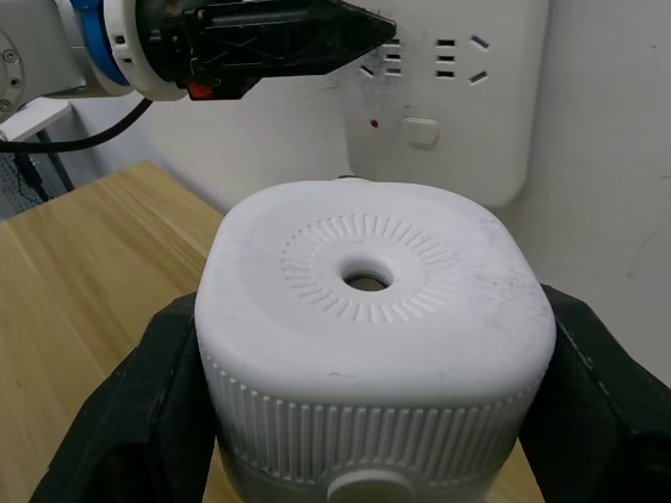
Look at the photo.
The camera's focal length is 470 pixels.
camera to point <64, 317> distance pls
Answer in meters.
0.425 meters
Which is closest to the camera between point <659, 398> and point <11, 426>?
point <659, 398>
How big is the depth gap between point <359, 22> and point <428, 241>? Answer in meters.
0.085 meters
